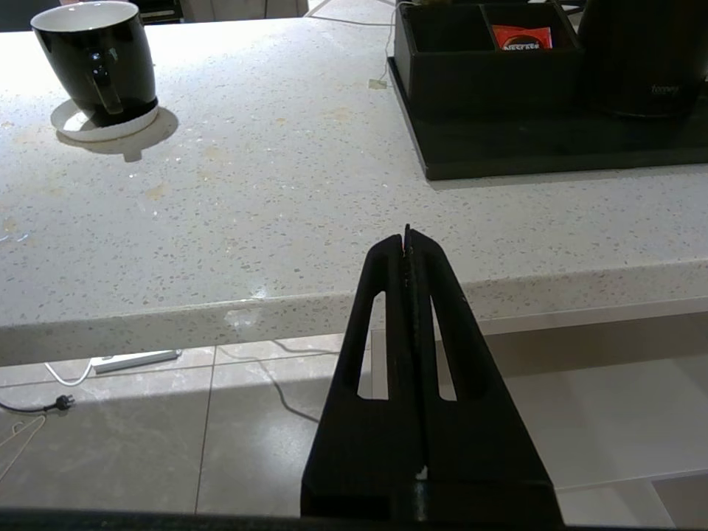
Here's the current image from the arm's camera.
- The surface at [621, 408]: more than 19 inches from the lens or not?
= yes
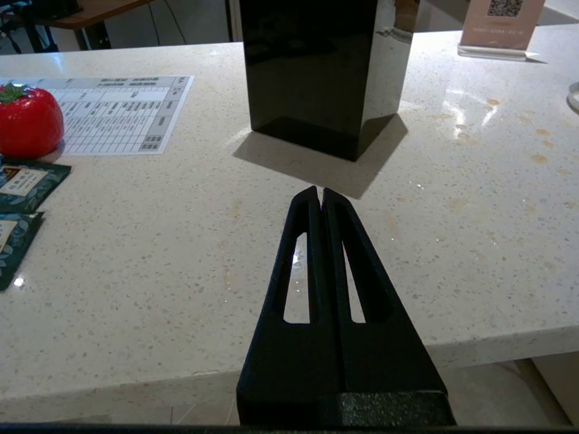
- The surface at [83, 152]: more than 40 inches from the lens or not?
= no
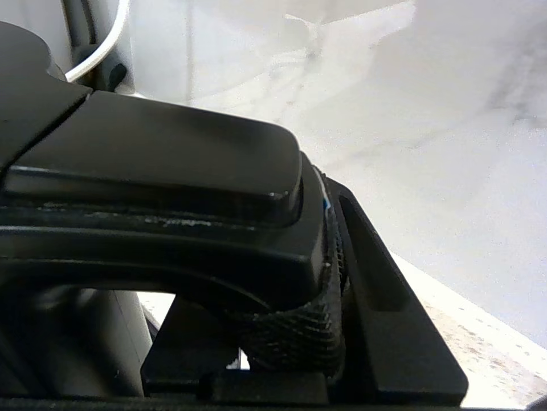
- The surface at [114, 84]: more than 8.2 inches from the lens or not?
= yes
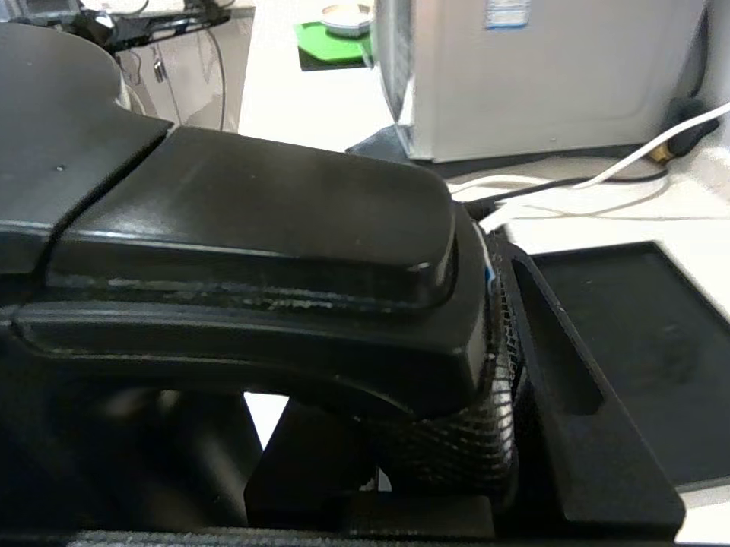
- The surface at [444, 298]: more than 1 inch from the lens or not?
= yes
